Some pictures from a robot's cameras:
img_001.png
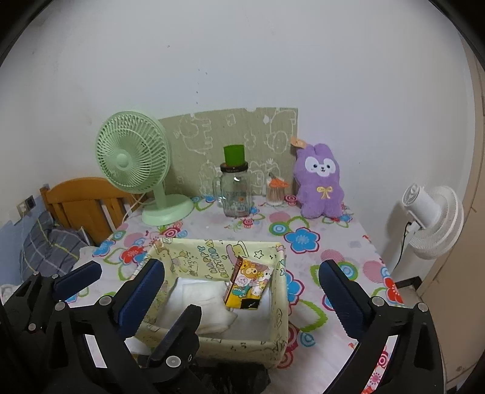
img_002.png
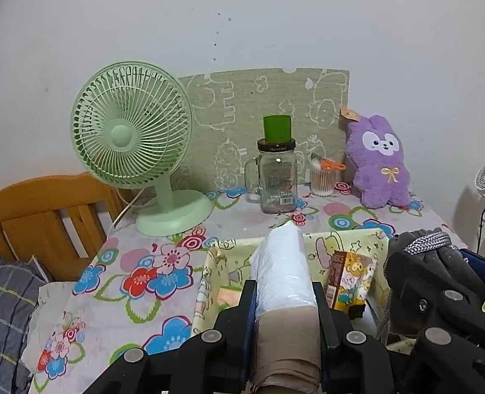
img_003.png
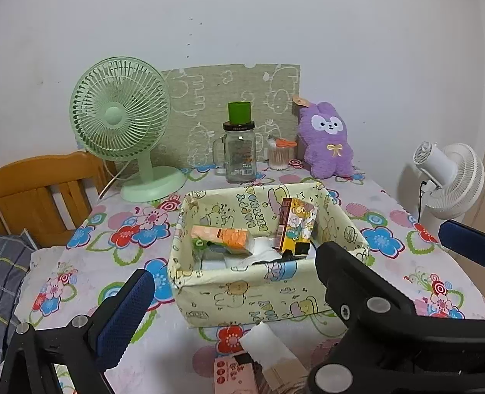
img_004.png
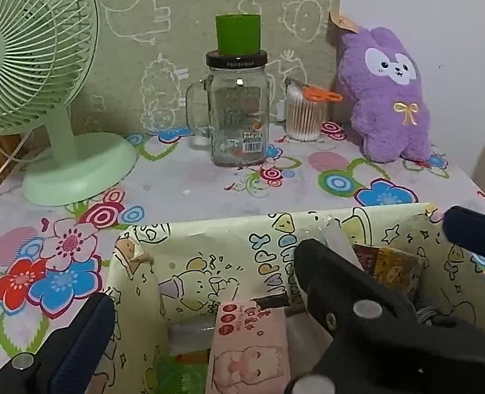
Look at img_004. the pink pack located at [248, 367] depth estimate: 0.13 metres
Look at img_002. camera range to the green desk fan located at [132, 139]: 0.35 metres
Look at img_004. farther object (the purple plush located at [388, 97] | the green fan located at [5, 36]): the purple plush
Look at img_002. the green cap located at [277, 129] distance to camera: 0.44 metres
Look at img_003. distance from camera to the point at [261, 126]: 0.64 metres
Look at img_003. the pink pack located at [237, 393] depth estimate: 0.16 metres
